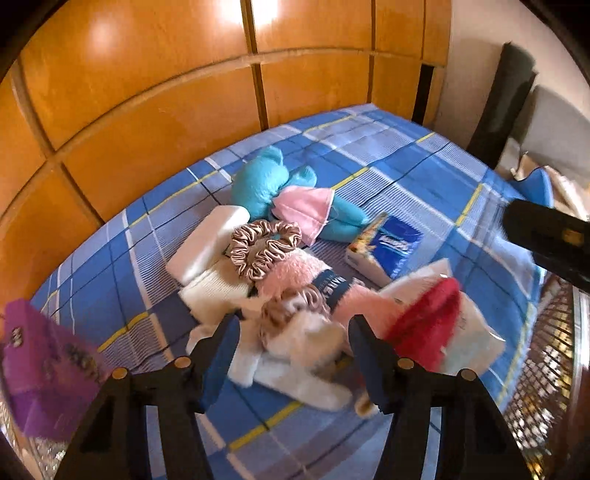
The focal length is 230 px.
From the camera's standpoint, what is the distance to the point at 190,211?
279 mm

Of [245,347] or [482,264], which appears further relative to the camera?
[482,264]

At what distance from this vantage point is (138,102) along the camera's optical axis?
8.89 inches

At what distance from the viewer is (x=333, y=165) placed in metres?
0.32

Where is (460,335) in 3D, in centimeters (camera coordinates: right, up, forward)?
(12.4, -5.8, 12.7)

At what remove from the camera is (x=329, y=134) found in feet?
1.23

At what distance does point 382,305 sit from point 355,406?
8.2 centimetres

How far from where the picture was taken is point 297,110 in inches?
17.15

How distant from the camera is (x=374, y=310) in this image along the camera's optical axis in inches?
6.00

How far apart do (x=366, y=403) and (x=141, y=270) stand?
0.874 ft

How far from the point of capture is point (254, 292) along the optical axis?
200 millimetres

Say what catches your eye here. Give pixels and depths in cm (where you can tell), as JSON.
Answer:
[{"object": "teal plush", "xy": [266, 181], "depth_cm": 22.0}, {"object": "blue tissue pack", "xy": [387, 247], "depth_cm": 19.6}, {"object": "red fuzzy sock", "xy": [428, 321], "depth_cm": 12.2}, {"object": "satin scrunchie", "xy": [266, 247], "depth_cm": 18.7}, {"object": "clear plastic bag", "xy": [476, 343]}, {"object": "pink mask", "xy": [306, 211], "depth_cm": 22.0}]

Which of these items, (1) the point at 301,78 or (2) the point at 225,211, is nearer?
(2) the point at 225,211

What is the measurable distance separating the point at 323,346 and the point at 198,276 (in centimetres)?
13.0

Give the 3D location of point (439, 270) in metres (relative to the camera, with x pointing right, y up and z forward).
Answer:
(0.133, -0.012, 0.175)

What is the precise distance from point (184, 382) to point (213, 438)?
0.426ft

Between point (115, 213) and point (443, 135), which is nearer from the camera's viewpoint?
point (115, 213)

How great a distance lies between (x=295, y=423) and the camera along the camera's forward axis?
0.457 ft
